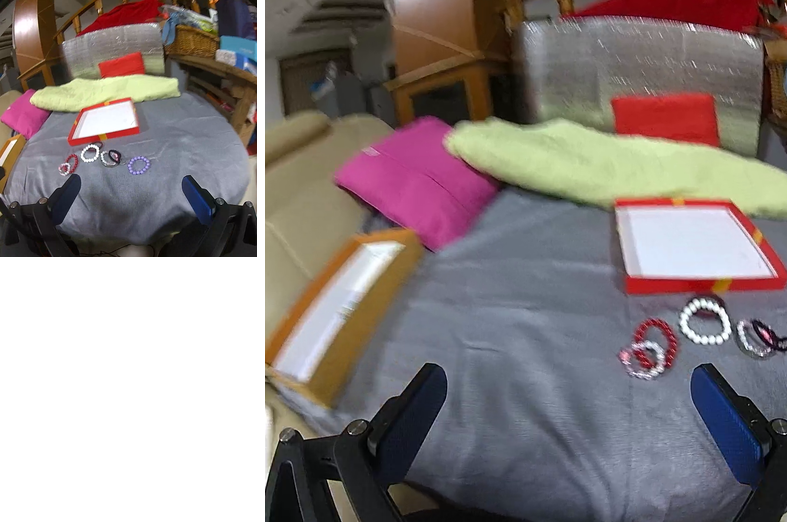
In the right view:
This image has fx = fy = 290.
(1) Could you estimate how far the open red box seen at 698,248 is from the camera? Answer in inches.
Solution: 16.5 in.
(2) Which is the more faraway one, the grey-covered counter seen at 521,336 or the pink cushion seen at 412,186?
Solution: The pink cushion.
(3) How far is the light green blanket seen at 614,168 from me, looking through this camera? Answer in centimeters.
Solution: 58.7 cm.
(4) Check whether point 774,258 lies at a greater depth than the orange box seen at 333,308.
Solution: No.
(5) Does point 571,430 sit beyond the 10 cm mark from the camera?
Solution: Yes.
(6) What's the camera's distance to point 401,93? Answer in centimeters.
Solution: 97.7 cm.
